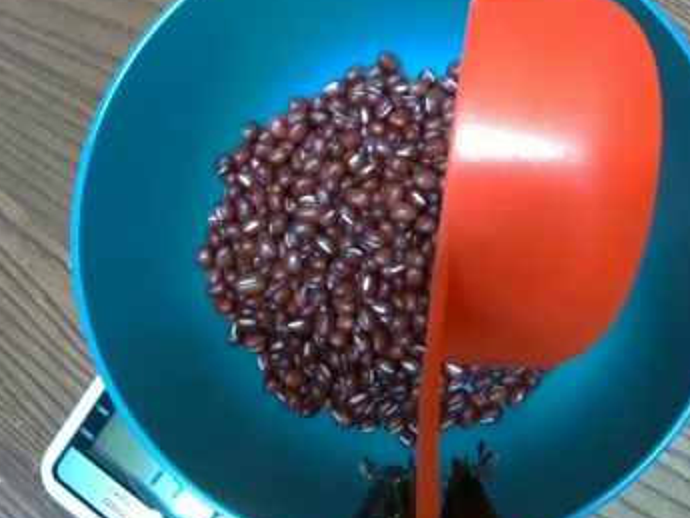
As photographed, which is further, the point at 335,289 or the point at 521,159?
the point at 335,289

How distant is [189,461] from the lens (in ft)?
0.535

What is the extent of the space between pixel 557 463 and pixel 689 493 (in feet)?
0.323

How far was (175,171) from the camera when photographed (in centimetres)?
20.2

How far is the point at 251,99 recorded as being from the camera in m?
0.215

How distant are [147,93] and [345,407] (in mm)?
108

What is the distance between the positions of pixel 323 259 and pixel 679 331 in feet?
0.348

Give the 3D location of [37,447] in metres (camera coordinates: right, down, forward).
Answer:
(-0.120, 0.074, 0.275)

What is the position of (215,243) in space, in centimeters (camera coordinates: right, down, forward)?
(-4.0, -0.5, 21.4)

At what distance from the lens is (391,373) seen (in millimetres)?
203

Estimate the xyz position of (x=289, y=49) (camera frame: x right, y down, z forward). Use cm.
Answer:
(-1.7, -6.6, 20.9)

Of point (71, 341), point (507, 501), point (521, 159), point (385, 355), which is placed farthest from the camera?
point (71, 341)

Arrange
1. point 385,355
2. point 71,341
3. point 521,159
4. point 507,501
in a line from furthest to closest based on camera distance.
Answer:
point 71,341
point 385,355
point 507,501
point 521,159

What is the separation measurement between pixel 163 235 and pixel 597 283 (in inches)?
5.19

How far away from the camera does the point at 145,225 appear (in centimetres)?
19.4

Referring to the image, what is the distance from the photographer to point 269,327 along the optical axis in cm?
20.9

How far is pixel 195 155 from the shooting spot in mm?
207

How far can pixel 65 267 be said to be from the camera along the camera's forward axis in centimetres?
28.7

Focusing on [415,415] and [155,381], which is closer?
[155,381]

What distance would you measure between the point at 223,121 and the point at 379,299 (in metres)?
0.074

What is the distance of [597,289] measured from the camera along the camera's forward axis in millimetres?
114

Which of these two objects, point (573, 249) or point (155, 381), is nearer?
point (573, 249)

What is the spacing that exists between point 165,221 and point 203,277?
0.022 meters
